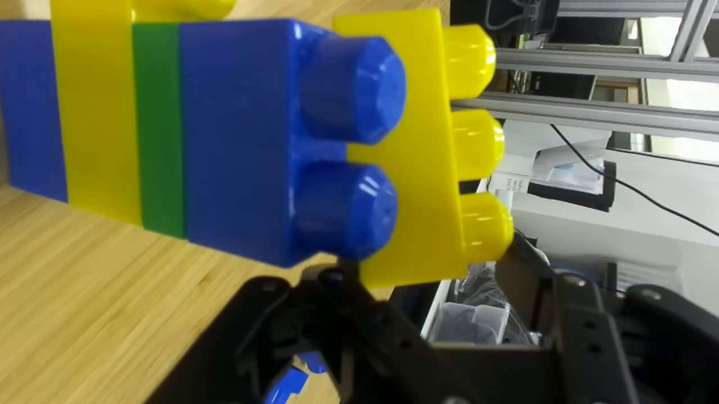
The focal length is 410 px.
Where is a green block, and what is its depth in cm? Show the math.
Pixel: (155, 42)
Endpoints: (155, 23), (165, 233)
Size in pixels = √((165 − 155)² + (233 − 23)²) = 210 px
True size ≈ 6.2 cm
Distance from the camera = focal length × true size / size in pixels = 410 × 6.2 / 210 = 12.1 cm
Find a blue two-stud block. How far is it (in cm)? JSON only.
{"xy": [293, 88], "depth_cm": 10.1}
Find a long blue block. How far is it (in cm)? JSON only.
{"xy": [28, 87], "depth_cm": 14.6}
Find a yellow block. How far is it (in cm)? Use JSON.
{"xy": [450, 234], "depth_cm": 13.5}
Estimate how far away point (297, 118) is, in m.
0.10
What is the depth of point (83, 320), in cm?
21.0
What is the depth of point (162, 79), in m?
0.12
